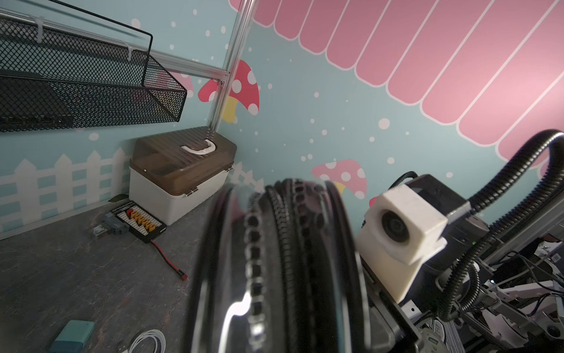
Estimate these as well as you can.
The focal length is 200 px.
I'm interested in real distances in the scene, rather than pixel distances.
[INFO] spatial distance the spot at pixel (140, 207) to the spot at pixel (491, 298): 1088 millimeters.
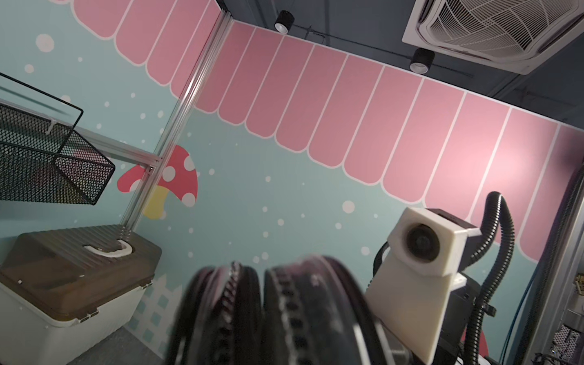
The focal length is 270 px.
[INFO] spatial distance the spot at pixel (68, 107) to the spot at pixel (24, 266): 308 millimeters.
